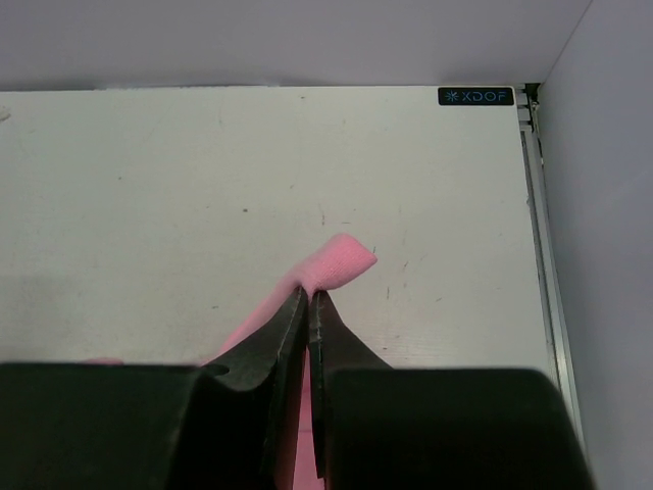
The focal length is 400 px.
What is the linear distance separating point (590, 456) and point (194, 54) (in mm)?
747

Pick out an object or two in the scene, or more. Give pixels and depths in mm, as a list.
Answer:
- pink nub (342, 260): 155 mm

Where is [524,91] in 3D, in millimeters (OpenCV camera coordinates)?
(307, -247, 613)

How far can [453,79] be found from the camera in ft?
1.993

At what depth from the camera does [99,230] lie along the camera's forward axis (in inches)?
22.67

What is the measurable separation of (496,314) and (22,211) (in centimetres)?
69.1

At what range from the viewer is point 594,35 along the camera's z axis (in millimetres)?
468

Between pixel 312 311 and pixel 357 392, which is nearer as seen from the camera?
pixel 357 392

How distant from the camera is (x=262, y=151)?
1.964ft

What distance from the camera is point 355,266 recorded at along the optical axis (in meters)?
0.158

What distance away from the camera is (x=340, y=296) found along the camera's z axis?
0.513 m

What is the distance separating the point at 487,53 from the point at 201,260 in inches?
19.41

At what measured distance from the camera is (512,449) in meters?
0.030

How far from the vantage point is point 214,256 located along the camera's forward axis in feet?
1.794

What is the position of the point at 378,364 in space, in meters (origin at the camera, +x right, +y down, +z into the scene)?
(0.010, 0.023, 0.080)

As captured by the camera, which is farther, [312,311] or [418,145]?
[418,145]

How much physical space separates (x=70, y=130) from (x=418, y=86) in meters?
0.563
